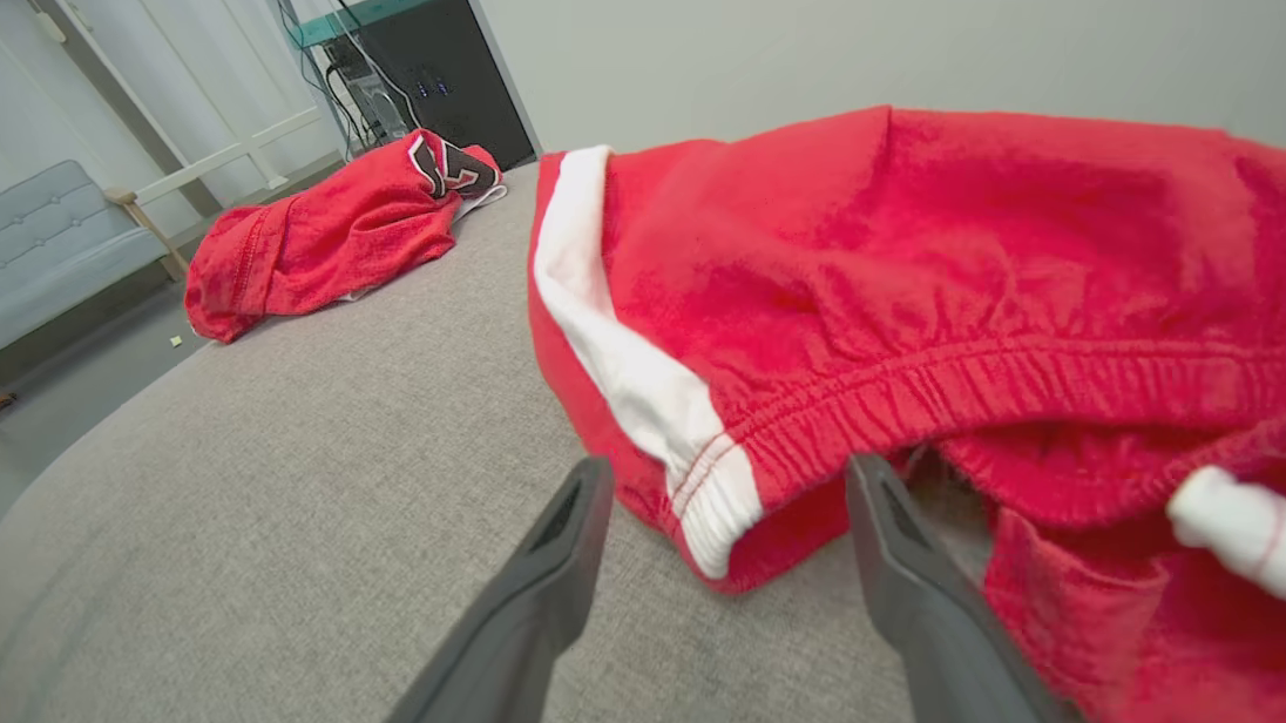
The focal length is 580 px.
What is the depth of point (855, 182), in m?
0.148
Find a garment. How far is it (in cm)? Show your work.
Location: (291, 254)
Edges: (185, 298), (495, 166)
Size in pixels = √((495 - 185)² + (298 - 166)²) = 337 px
True size ≈ 21.1 cm
Distance = focal length × true size / size in pixels = 580 × 21.1 / 337 = 36.3 cm
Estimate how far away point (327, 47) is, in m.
1.418
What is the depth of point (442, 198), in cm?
37.2
